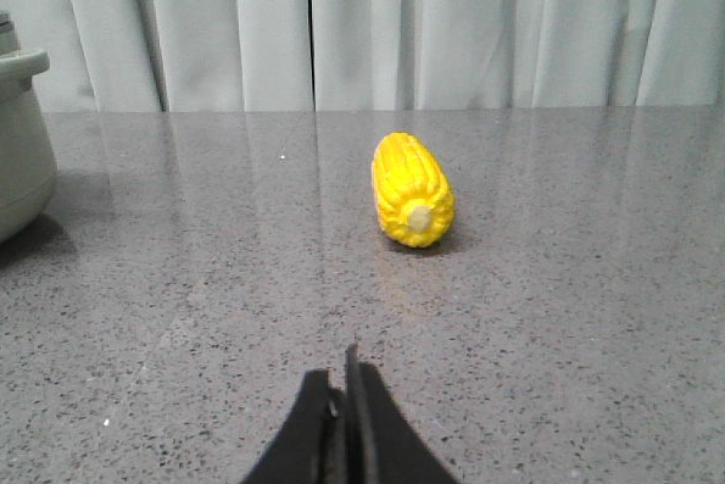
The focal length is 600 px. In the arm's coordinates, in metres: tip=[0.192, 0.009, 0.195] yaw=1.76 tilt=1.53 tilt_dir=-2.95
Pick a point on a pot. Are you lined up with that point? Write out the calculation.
Pot: pixel (0, 165)
Going straight down, the gripper lands: below the image
Gap right in the image ≈ -0.204 m
Gap up in the image ≈ 0.256 m
Image right, in the arm's axes = (cos(yaw), sin(yaw)) = (cos(1.76), sin(1.76)) = (-0.188, 0.982)
Image up, in the arm's axes = (-sin(yaw), cos(yaw)) = (-0.982, -0.188)
Move = gap right * image right + gap up * image up = -0.204 * (-0.188, 0.982) + 0.256 * (-0.982, -0.188) = (-0.213, -0.248) m
Goal = tip + move = (0.192, 0.009) + (-0.213, -0.248) = (-0.021, -0.239) m
Length of the move = sqrt((-0.213)^2 + (-0.248)^2) = 0.327 m
Lined up (within 0.02 m)? 0.327 >= 0.02, so no
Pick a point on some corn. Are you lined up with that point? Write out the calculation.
Corn: pixel (412, 193)
Going straight down, the gripper lands: below the image
Gap right in the image ≈ 0.040 m
Gap up in the image ≈ 0.248 m
Image right, in the arm's axes = (cos(yaw), sin(yaw)) = (cos(1.76), sin(1.76)) = (-0.188, 0.982)
Image up, in the arm's axes = (-sin(yaw), cos(yaw)) = (-0.982, -0.188)
Move = gap right * image right + gap up * image up = 0.040 * (-0.188, 0.982) + 0.248 * (-0.982, -0.188) = (-0.251, -0.007) m
Goal = tip + move = (0.192, 0.009) + (-0.251, -0.007) = (-0.059, 0.002) m
Length of the move = sqrt((-0.251)^2 + (-0.007)^2) = 0.251 m
Lined up (within 0.02 m)? 0.251 >= 0.02, so no
